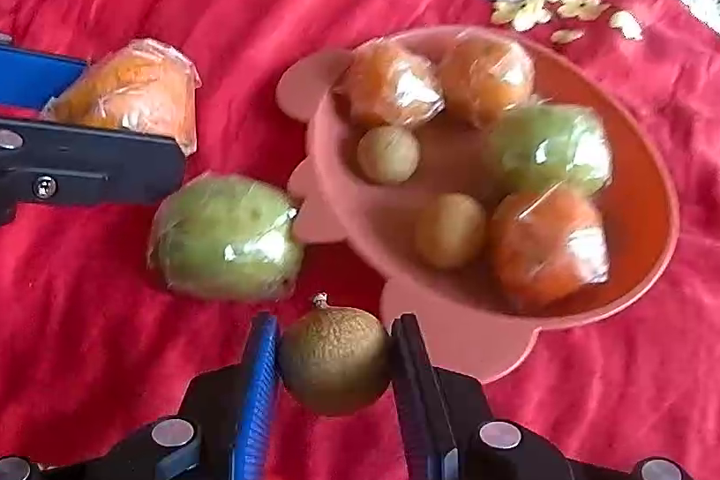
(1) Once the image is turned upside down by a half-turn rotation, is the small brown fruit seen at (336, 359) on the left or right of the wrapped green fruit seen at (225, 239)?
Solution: Left.
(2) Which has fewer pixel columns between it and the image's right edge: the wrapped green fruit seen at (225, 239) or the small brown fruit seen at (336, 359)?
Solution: The small brown fruit.
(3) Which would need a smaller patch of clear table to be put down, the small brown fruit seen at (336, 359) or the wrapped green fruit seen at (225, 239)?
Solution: The small brown fruit.
